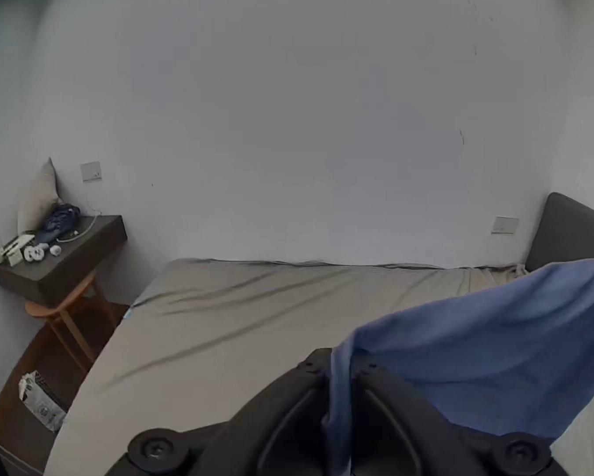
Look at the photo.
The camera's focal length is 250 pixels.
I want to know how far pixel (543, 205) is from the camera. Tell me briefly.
From where the picture was taken, pixel (543, 205) is about 0.889 metres away.
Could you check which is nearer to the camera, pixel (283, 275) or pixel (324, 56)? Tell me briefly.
Weighing pixel (283, 275) against pixel (324, 56) for camera distance, the nearer is pixel (324, 56).
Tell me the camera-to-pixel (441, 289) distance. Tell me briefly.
The depth of pixel (441, 289) is 0.956 metres.
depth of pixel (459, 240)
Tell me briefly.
Seen from the camera, pixel (459, 240) lies at a depth of 1.046 metres.
